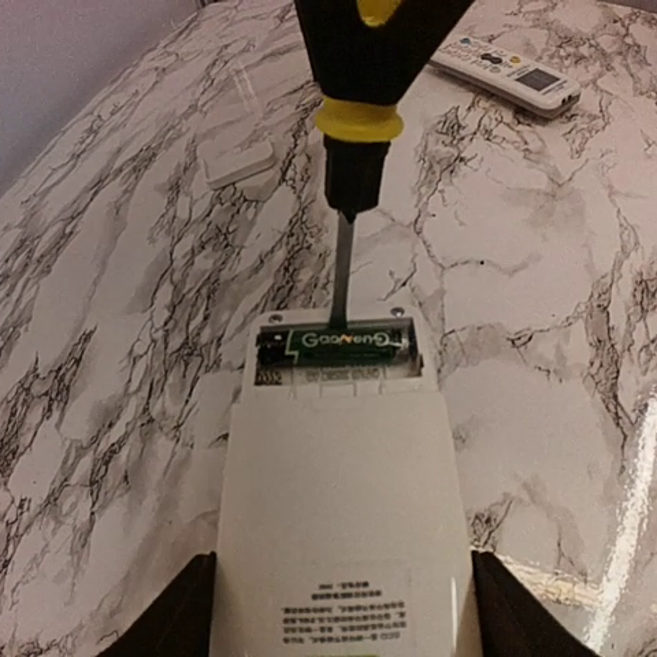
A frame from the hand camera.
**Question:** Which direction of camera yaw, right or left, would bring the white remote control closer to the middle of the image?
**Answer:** right

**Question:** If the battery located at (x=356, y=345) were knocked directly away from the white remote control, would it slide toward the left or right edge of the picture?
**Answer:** left

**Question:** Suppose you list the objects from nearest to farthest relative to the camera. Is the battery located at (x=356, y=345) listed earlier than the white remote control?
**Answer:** yes

